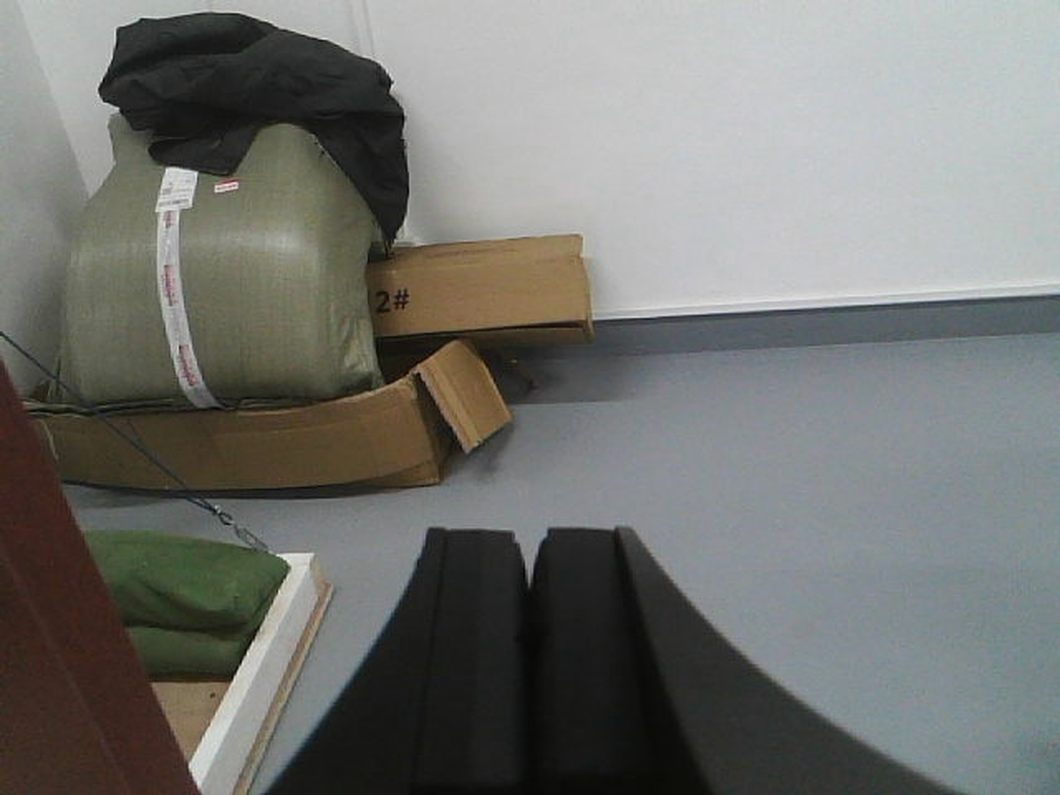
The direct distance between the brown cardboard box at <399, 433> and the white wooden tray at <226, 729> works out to 659mm.
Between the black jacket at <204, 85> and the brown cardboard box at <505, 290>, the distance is 722mm.
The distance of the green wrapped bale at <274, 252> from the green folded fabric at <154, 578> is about 629mm.
